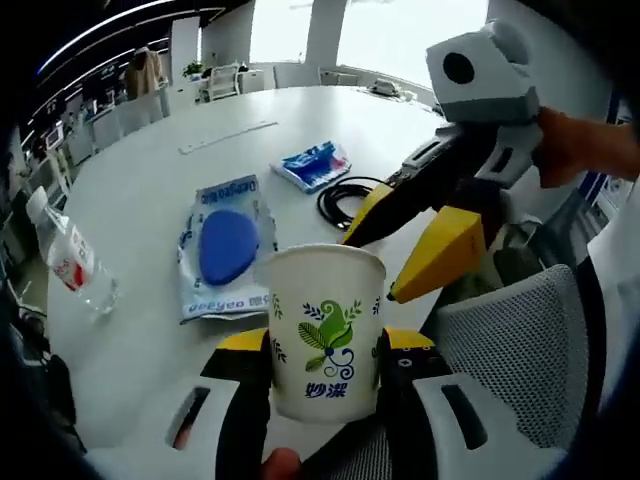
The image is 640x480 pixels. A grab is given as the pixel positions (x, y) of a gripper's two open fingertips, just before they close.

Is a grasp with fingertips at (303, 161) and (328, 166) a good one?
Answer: Yes

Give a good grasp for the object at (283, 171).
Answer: [[309, 154], [328, 168]]

